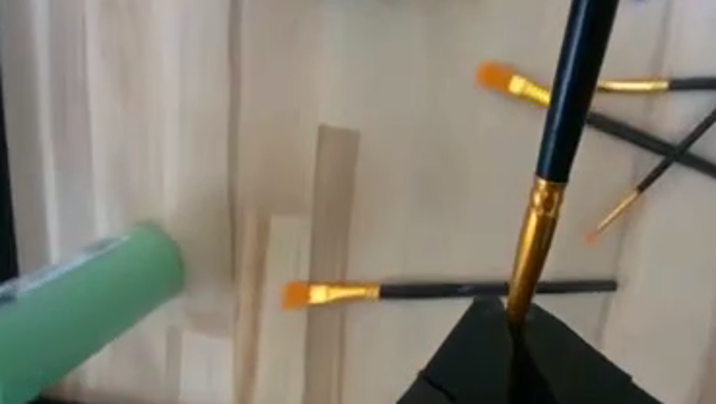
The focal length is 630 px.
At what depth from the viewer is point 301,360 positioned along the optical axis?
37.4 centimetres

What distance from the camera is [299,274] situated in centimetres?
36.2

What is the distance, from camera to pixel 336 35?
0.329m

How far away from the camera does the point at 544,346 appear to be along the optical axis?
0.082 m

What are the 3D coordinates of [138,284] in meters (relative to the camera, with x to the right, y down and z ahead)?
(-0.114, 0.044, 0.349)

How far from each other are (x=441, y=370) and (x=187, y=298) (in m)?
0.329

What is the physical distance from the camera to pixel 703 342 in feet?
1.011

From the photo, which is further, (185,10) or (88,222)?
(88,222)

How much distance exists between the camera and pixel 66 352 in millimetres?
299

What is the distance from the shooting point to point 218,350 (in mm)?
387

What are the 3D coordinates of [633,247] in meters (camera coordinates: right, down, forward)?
(0.142, 0.024, 0.308)

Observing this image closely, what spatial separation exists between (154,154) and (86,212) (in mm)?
59

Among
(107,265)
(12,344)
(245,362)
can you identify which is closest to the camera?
(12,344)

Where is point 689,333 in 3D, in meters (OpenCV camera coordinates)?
(0.175, 0.069, 0.309)

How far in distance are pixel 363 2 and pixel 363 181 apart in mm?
91

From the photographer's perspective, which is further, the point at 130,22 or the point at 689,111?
the point at 130,22

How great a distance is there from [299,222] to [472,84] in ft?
0.397

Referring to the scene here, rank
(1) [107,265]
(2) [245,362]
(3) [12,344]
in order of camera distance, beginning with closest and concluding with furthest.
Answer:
(3) [12,344] < (1) [107,265] < (2) [245,362]

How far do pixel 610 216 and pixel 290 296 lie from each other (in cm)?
18.2

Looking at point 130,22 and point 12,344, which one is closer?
point 12,344

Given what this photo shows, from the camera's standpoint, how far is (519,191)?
0.319 m

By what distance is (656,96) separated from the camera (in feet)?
0.954

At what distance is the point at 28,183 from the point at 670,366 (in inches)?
14.96
